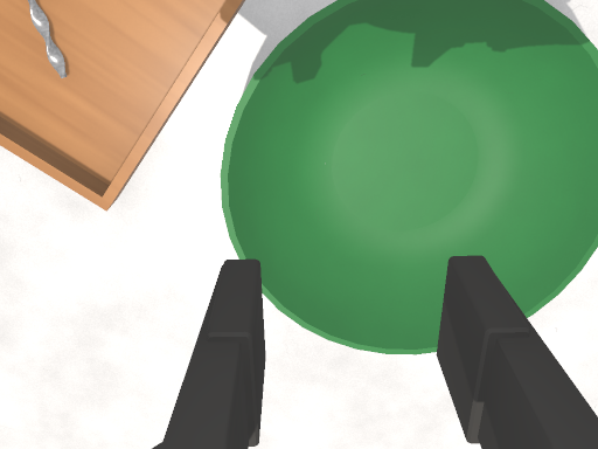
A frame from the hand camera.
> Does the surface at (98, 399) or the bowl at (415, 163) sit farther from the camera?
surface at (98, 399)
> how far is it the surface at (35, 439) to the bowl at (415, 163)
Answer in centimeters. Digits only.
28.6
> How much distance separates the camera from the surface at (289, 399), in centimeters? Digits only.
31.8
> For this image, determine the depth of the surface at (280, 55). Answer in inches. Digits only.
7.7
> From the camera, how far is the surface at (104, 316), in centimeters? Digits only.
29.4
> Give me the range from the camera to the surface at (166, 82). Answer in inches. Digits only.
9.3
